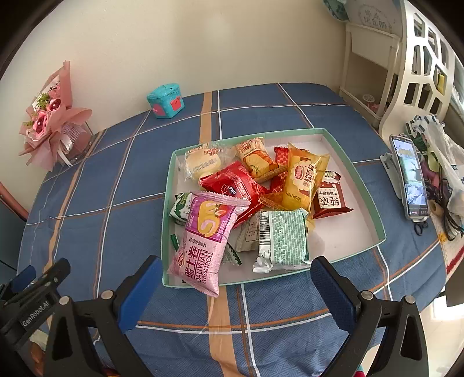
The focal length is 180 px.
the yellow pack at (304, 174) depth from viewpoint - 19.8 cm
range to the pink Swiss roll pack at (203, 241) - 16.4 cm
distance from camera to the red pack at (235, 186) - 21.6 cm
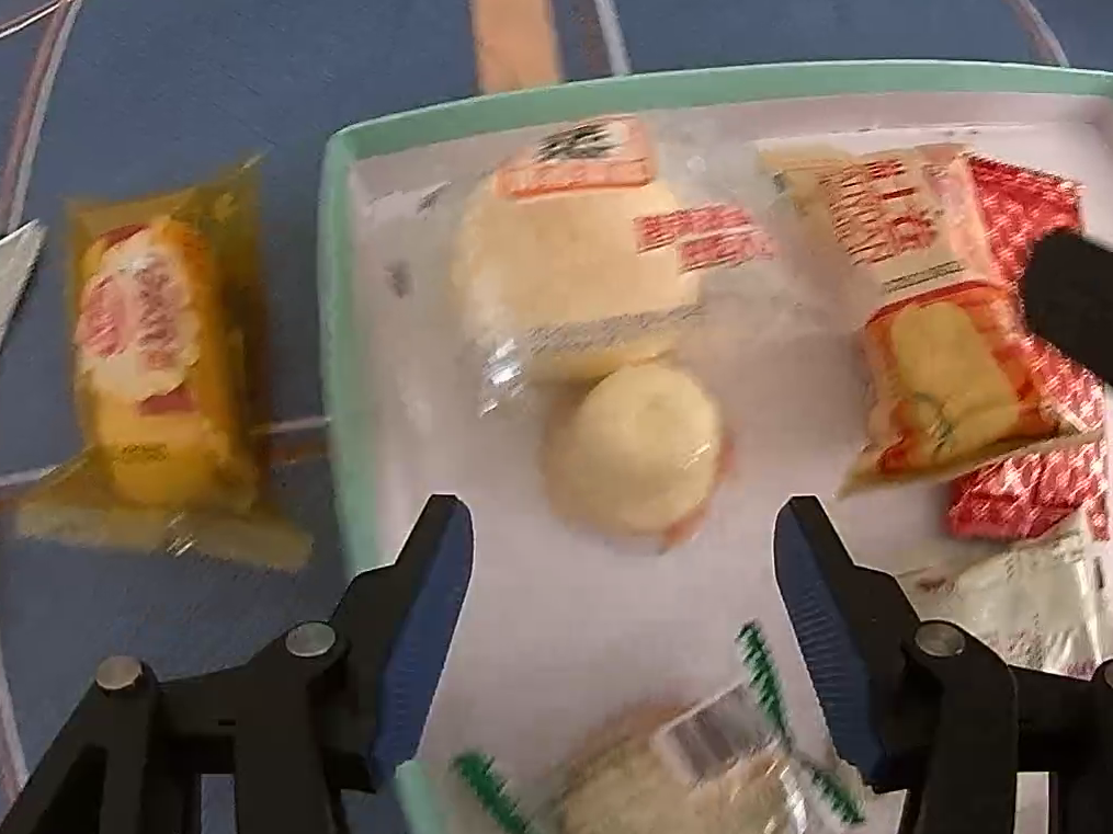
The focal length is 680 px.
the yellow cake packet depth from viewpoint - 12.4 cm
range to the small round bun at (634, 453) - 13.2 cm
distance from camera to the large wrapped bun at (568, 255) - 12.5 cm
